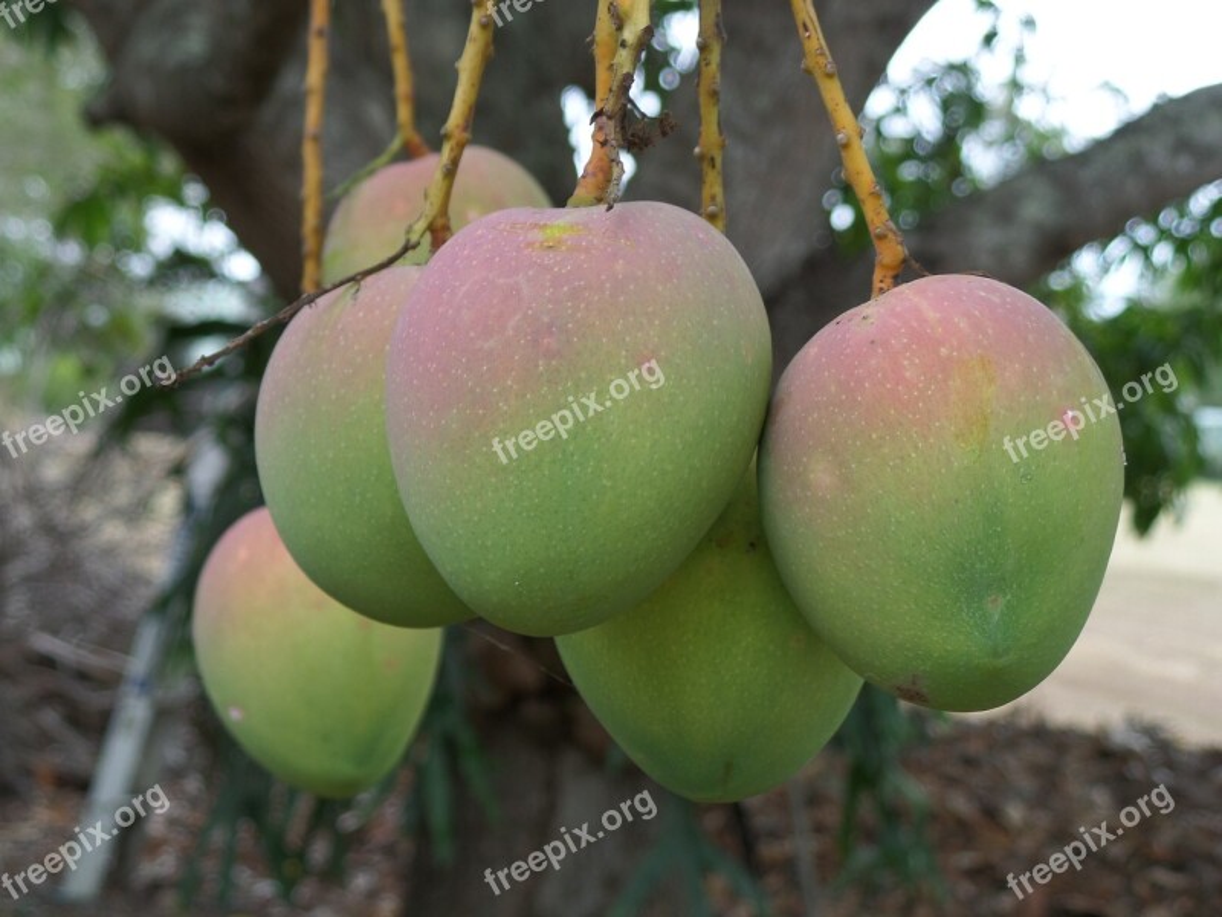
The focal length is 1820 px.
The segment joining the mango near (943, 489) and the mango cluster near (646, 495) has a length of 74 millimetres.
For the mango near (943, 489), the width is 92 millimetres.
